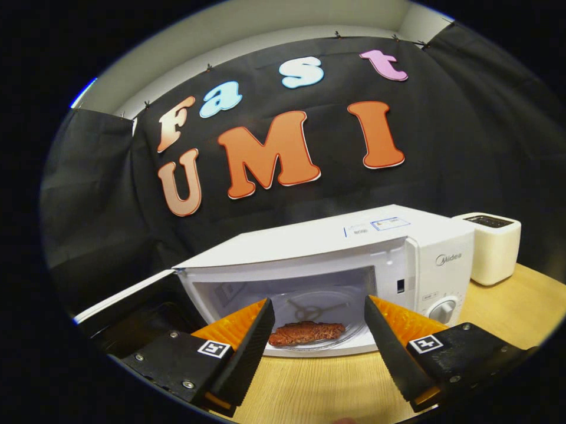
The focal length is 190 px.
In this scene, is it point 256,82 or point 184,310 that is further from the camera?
point 256,82

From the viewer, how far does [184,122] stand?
2.360 feet

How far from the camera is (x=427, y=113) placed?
1.618ft

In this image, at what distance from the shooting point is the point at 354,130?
58.5cm

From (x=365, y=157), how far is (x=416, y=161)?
19.8 centimetres

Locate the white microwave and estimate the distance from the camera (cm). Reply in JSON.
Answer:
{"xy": [349, 247], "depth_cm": 19.2}

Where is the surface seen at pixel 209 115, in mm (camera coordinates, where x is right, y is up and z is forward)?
(-348, 479, 698)

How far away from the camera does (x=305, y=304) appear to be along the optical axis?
0.406m

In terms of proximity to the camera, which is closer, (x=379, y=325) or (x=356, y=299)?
(x=379, y=325)

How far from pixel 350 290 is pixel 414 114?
29.68 inches

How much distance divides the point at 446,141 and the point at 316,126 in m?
0.529

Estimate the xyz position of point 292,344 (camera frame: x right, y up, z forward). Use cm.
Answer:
(0.4, -27.0, 26.2)

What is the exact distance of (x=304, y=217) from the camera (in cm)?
66.2

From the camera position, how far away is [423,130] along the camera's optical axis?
1.673 feet

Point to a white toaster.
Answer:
(487, 238)

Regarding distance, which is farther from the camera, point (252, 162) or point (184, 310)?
point (252, 162)

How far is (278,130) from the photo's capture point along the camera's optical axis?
65.2cm

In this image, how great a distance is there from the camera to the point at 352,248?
190 millimetres

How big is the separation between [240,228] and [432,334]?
0.714m
